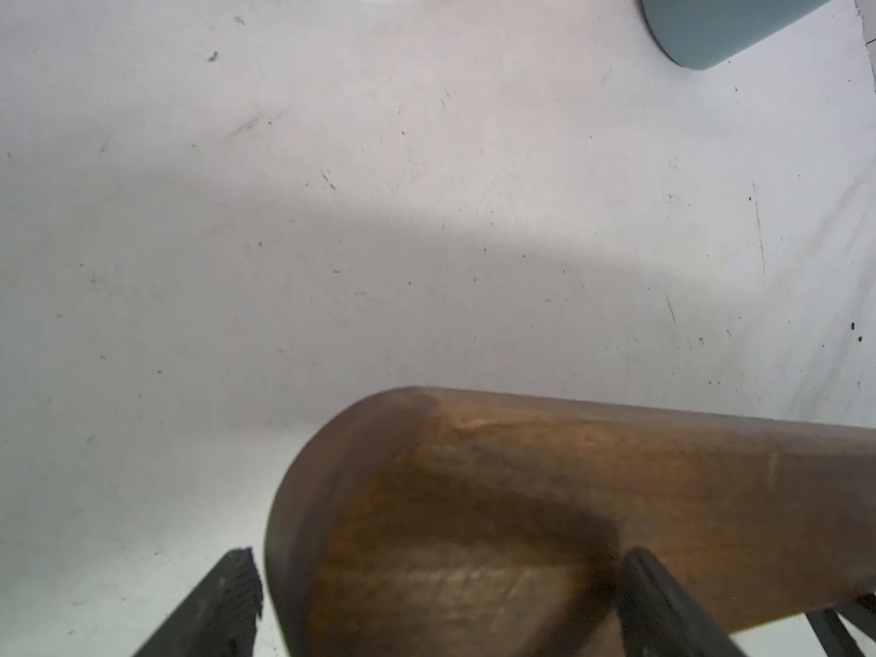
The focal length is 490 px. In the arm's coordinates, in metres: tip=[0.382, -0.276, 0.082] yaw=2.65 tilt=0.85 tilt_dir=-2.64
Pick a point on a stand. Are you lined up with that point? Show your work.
Stand: at (536, 518)
Where the gripper would land, going straight down: (428, 570)
Error right in the picture ≈ 0.009 m
Error up in the picture ≈ 0.011 m
Picture right, in the arm's axes = (cos(yaw), sin(yaw)) = (cos(2.65), sin(2.65)) = (-0.882, 0.472)
Picture up, in the arm's axes = (-sin(yaw), cos(yaw)) = (-0.472, -0.882)
Move = error right × picture right + error up × picture up = 0.009 × (-0.882, 0.472) + 0.011 × (-0.472, -0.882) = (-0.013, -0.005) m
New position = tip + move = (0.382, -0.276) + (-0.013, -0.005) = (0.369, -0.281) m
Length of the move = √((-0.013)² + (-0.005)²) = 0.014 m
Lined up (within 0.02 m)? 0.014 < 0.02, so yes
